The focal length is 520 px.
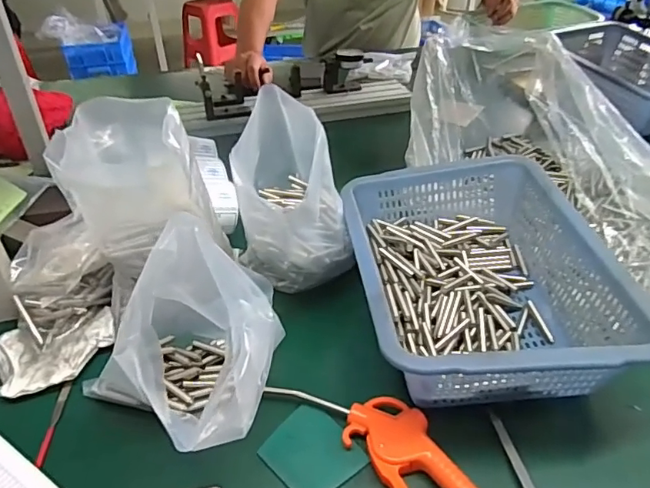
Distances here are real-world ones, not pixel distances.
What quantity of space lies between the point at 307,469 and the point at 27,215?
50.6 centimetres

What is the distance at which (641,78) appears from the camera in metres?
1.169

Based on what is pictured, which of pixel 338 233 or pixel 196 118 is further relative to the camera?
pixel 196 118

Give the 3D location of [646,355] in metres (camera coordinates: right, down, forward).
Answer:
(0.237, 0.082, 0.380)

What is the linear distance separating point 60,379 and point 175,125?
25.9 cm

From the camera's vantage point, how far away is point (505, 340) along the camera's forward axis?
1.690 ft

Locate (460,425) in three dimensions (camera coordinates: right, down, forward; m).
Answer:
(0.117, 0.157, 0.448)

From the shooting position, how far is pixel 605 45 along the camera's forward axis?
113.3 cm

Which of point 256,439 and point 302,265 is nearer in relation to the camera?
point 256,439

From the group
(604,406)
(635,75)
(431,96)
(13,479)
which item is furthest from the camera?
(635,75)

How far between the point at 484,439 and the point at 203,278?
268mm

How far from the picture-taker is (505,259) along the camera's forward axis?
604 millimetres

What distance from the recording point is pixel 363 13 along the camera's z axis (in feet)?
4.871

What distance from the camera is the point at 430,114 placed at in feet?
2.525

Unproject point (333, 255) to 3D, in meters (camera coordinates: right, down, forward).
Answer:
(0.009, 0.012, 0.539)

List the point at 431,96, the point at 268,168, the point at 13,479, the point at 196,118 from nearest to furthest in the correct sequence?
the point at 13,479, the point at 268,168, the point at 431,96, the point at 196,118

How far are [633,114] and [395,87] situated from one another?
0.441 meters

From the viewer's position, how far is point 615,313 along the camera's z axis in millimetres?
447

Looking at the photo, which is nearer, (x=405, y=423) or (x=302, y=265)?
(x=405, y=423)

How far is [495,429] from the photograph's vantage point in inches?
17.17

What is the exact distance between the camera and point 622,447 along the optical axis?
1.401ft

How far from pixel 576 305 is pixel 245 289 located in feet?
1.065

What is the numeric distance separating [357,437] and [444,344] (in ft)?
0.411
